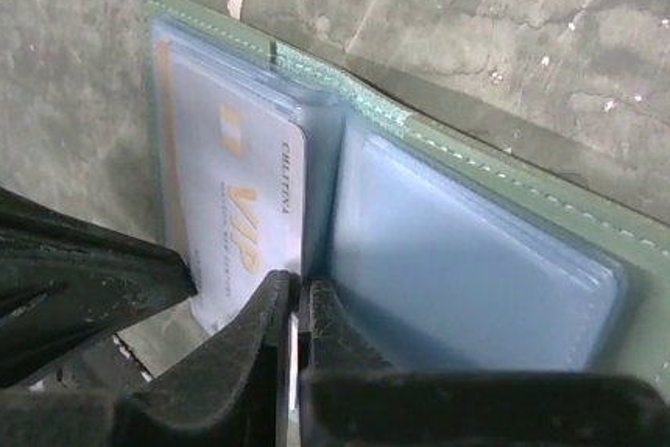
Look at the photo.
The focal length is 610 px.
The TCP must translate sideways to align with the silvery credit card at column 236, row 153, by 19 millimeters to the left.
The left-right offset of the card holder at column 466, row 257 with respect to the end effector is 30 millimeters to the right.
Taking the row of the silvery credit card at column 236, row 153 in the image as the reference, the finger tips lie below it.
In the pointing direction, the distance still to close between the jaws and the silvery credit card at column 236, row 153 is 25 millimeters.
